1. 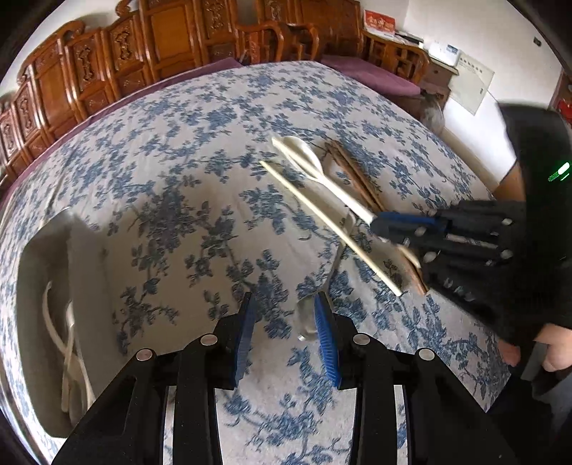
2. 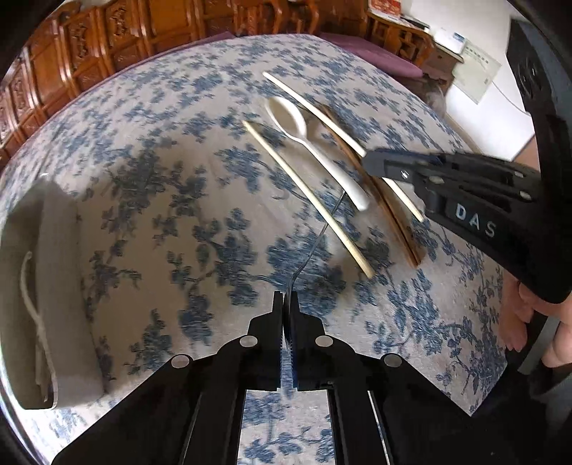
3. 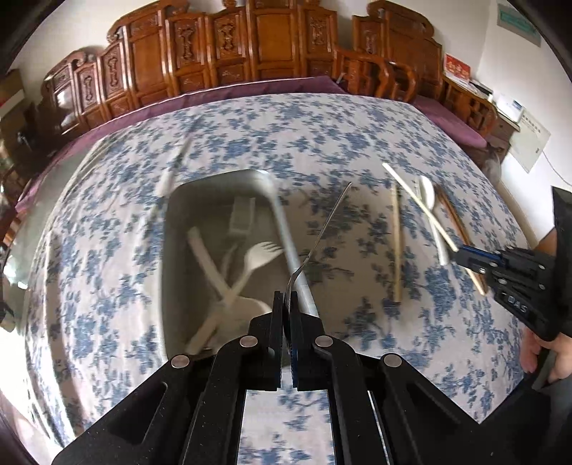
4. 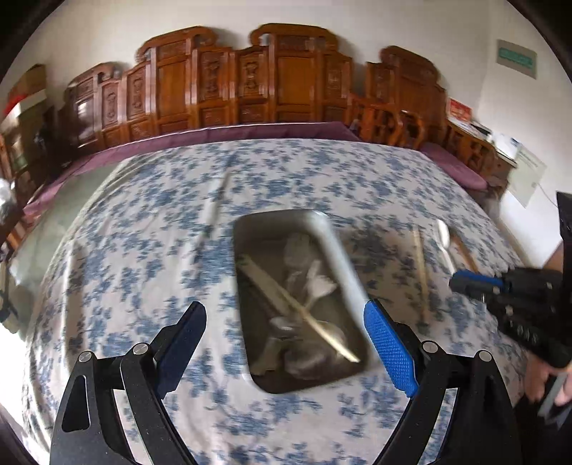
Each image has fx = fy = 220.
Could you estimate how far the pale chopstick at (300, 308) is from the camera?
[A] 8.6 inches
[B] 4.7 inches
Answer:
A
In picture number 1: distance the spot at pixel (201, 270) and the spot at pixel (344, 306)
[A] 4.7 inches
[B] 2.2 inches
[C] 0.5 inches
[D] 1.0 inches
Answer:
A
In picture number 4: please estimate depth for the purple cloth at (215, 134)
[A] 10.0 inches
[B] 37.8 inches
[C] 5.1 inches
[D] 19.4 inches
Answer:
B
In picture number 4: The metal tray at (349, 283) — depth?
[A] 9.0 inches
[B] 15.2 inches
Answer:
A
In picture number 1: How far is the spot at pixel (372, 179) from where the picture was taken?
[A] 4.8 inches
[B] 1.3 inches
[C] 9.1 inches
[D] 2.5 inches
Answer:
C
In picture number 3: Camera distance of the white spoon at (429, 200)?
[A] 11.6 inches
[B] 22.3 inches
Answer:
A
